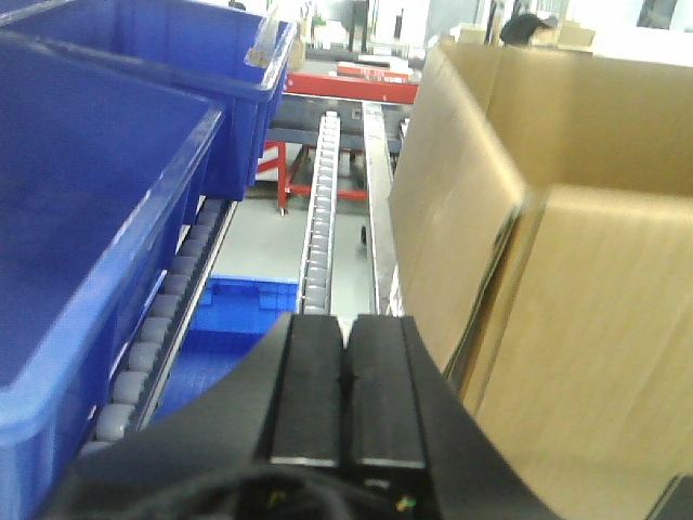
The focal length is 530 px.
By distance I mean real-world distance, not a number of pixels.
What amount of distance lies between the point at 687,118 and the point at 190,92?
49.2 cm

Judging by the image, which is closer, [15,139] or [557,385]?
[557,385]

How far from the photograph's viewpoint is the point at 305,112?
3.788ft

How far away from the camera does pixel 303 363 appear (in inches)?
3.97

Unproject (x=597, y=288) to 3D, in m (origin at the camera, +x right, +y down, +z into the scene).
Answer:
(0.107, 0.022, 0.219)

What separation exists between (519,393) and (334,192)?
59.1cm

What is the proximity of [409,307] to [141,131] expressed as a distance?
15.41 inches

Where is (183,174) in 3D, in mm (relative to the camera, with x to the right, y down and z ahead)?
(-122, -49, 433)

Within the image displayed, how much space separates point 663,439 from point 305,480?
0.850ft

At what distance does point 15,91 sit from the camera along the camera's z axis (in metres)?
0.583

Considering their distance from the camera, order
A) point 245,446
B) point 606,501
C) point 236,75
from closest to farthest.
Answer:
1. point 245,446
2. point 606,501
3. point 236,75

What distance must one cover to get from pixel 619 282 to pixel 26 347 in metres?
0.425

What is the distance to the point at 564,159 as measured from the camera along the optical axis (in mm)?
498

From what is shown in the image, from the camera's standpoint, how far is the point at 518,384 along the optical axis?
0.243m

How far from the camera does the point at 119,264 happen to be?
1.032ft

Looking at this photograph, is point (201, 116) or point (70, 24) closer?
point (201, 116)

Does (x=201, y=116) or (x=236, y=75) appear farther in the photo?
(x=236, y=75)

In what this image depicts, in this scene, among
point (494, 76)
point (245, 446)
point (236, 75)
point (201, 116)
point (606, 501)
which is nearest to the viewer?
point (245, 446)

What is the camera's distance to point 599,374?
9.50 inches

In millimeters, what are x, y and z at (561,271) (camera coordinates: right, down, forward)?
(89, 14, 211)

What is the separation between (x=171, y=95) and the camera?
22.93 inches

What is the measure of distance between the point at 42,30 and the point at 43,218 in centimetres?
35.1

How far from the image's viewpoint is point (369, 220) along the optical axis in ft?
2.293
